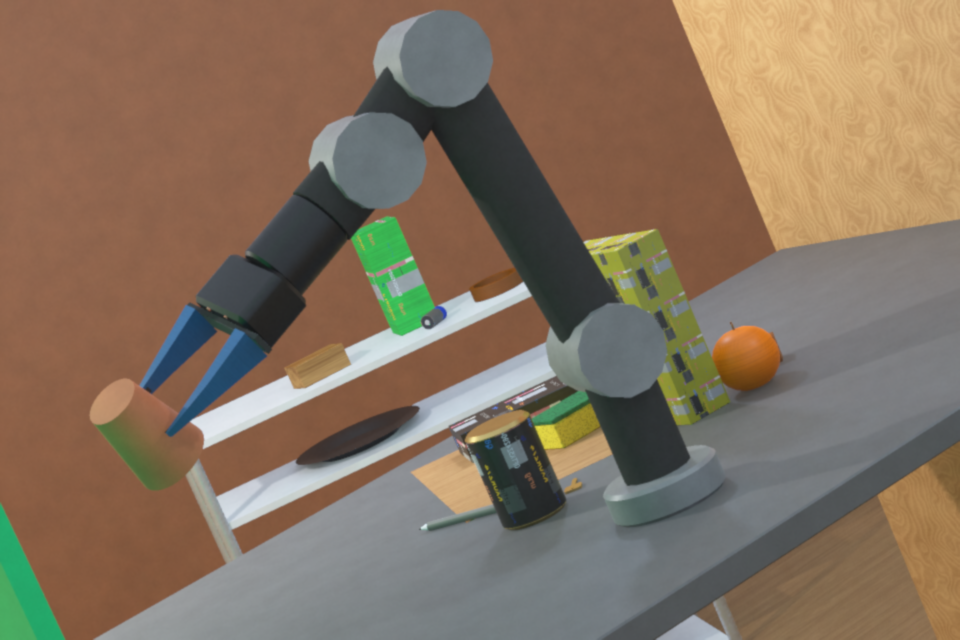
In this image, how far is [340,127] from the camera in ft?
7.947

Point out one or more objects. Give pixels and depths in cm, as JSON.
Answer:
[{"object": "cup", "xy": [146, 434], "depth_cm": 235.2}, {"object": "can", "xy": [516, 470], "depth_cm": 266.4}]

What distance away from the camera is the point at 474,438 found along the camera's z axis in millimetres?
2672

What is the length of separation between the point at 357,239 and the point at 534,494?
170.9cm

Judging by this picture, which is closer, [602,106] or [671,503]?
[671,503]

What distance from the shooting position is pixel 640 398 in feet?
8.164

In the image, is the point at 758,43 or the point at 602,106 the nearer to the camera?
the point at 758,43

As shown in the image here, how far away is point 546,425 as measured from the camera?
297.4 cm

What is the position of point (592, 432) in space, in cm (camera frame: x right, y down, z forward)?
(13.2, 13.2, 298.5)

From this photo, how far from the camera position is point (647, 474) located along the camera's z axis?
249.9 centimetres

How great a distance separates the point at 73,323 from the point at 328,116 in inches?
29.74

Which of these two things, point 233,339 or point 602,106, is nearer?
point 233,339

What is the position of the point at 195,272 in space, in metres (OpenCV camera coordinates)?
(-0.655, -0.109, 5.856)

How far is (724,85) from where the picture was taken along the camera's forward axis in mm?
3553

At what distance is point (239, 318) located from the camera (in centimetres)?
236.5

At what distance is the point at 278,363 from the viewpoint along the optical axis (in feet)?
19.394

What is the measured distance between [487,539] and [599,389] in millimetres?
314

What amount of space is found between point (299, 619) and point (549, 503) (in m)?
0.296
